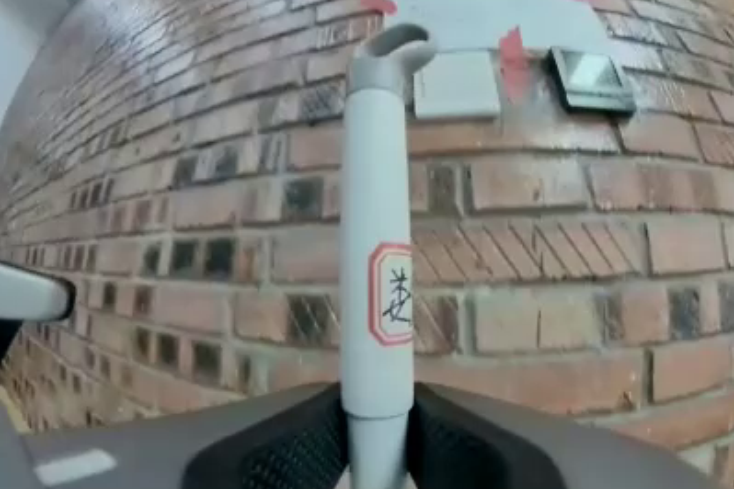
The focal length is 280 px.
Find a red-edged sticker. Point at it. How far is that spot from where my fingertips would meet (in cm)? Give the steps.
Where the fingertips would meet: pixel (361, 378), depth: about 10.7 cm
Red-edged sticker: pixel (389, 267), depth: about 9.1 cm
Ahead = object depth - fingertip depth = 9.1 - 10.7 = -1.6 cm
Right of the fingertips: about 1.0 cm
Down from the fingertips: about -4.6 cm
Straight-line distance = sqrt(ahead^2 + right^2 + down^2) = sqrt((-1.6)^2 + 1.0^2 + (-4.6)^2) = 5.0 cm
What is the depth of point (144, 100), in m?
0.414
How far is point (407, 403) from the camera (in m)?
0.090
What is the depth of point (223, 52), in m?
0.378
